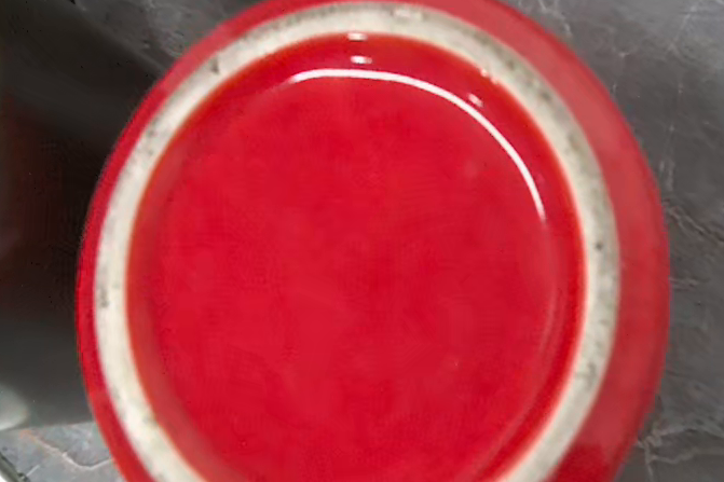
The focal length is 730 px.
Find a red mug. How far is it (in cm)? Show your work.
Location: (377, 253)
Edges: (79, 326), (662, 354)
Size in pixels = √((662 − 79)² + (354 − 326)²) = 584 px
Physical size ≈ 7.3 cm
Distance = focal length × physical size ÷ size in pixels = 730 × 7.3 ÷ 584 = 9.1 cm
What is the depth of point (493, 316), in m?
0.090
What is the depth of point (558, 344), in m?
0.088
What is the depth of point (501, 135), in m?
0.091
